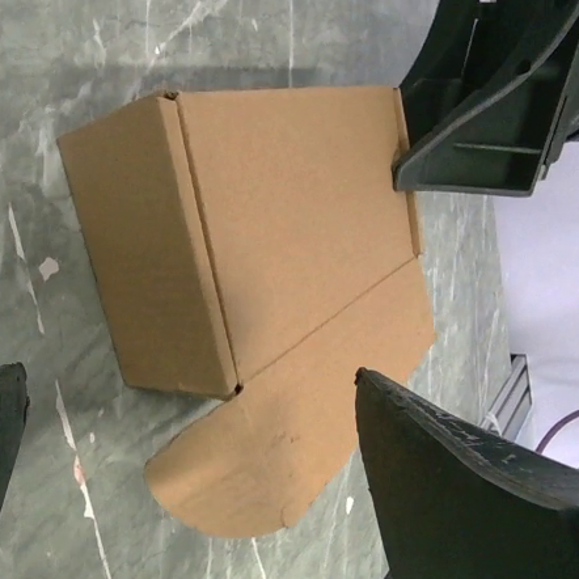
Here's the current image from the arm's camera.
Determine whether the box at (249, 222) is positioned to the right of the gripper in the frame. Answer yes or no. yes
